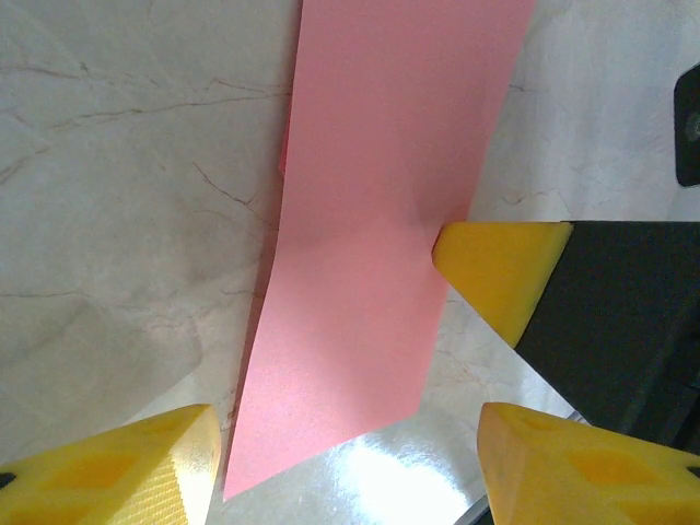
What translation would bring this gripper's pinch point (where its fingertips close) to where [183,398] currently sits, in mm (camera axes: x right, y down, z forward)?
(-41, -2, 14)

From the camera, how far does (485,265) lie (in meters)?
0.12

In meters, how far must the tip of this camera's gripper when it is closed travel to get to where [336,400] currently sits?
0.06

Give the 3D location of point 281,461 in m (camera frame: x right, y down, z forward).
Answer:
(-0.021, 0.066, 0.143)

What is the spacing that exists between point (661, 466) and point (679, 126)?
14.3 centimetres

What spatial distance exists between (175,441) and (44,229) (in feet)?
0.14

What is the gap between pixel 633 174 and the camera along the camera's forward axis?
0.35 metres

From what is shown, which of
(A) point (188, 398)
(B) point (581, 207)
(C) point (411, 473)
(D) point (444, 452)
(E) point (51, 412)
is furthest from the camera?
(B) point (581, 207)

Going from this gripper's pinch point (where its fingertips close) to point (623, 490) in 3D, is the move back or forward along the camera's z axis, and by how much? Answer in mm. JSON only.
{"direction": "back", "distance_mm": 35}

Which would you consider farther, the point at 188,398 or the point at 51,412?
the point at 188,398

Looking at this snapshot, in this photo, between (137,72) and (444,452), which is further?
(444,452)

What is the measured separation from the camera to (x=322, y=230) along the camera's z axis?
0.391 ft

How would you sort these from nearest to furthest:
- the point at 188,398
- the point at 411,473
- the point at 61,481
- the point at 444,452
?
the point at 61,481 → the point at 188,398 → the point at 411,473 → the point at 444,452

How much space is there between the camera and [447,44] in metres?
0.13

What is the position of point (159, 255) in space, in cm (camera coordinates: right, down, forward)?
(-3.9, -0.2, 9.0)

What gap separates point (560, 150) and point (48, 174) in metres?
0.22

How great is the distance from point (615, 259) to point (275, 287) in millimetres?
84

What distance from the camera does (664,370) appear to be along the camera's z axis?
9.9 centimetres

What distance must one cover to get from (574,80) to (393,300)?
0.481 ft

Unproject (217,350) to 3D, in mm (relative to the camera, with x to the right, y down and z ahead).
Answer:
(-32, 22, 109)

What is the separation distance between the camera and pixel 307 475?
158 millimetres

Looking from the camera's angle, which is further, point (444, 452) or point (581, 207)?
point (581, 207)

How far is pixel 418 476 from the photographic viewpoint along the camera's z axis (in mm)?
235

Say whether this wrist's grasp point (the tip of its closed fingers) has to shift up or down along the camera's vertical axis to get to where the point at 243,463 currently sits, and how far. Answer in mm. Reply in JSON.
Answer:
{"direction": "down", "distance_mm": 26}

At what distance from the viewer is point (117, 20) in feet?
0.23

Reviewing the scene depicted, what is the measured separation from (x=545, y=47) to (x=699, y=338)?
0.425 ft

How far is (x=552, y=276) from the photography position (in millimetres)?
104
